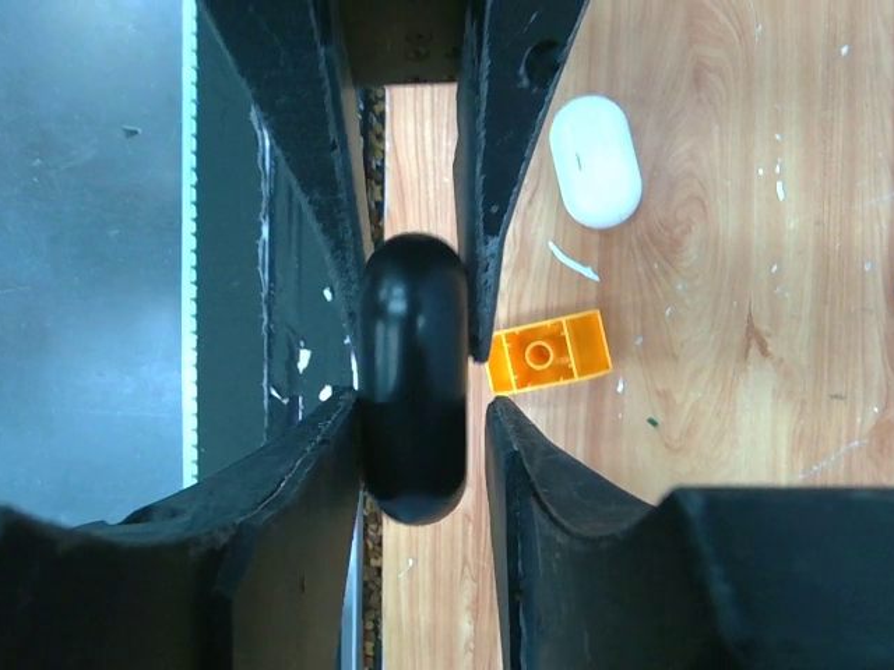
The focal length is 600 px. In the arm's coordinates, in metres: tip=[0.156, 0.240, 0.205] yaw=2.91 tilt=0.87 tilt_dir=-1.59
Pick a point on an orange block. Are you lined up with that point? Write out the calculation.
Orange block: at (549, 352)
Going straight down, the gripper lands at: (422, 404)
Gap right in the image ≈ 0.017 m
Gap up in the image ≈ 0.003 m
Image right, in the arm's axes = (cos(yaw), sin(yaw)) = (cos(2.91), sin(2.91)) = (-0.973, 0.230)
Image up, in the arm's axes = (-sin(yaw), cos(yaw)) = (-0.230, -0.973)
Move = gap right * image right + gap up * image up = 0.017 * (-0.973, 0.230) + 0.003 * (-0.230, -0.973) = (-0.017, 0.001) m
Target = tip + move = (0.156, 0.240) + (-0.017, 0.001) = (0.139, 0.241) m
Distance to move = sqrt((-0.017)^2 + 0.001^2) = 0.017 m
Lined up (within 0.02 m)? 0.017 < 0.02, so yes
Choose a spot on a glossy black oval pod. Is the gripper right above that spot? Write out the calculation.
Glossy black oval pod: at (414, 292)
Going straight down, the gripper lands at: (422, 404)
Gap right in the image ≈ 0.006 m
Gap up in the image ≈ 0.027 m
Image right, in the arm's axes = (cos(yaw), sin(yaw)) = (cos(2.91), sin(2.91)) = (-0.973, 0.230)
Image up, in the arm's axes = (-sin(yaw), cos(yaw)) = (-0.230, -0.973)
Move = gap right * image right + gap up * image up = 0.006 * (-0.973, 0.230) + 0.027 * (-0.230, -0.973) = (-0.012, -0.025) m
Target = tip + move = (0.156, 0.240) + (-0.012, -0.025) = (0.144, 0.215) m
Distance to move = sqrt((-0.012)^2 + (-0.025)^2) = 0.028 m
Lined up (within 0.02 m)? 0.028 >= 0.02, so no
